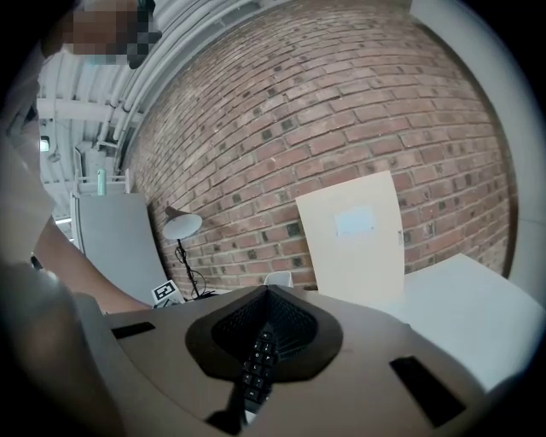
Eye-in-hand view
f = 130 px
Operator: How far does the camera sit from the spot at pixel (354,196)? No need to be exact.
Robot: roughly 26 centimeters
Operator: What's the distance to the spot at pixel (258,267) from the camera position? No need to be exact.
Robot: roughly 50 centimeters
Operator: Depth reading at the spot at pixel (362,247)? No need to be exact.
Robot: roughly 27 centimeters
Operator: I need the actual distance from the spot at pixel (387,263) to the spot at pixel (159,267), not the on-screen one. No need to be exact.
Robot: roughly 118 centimeters
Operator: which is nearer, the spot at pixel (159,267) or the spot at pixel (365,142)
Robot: the spot at pixel (365,142)
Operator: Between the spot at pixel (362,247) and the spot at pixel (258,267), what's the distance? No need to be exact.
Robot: roughly 37 centimeters
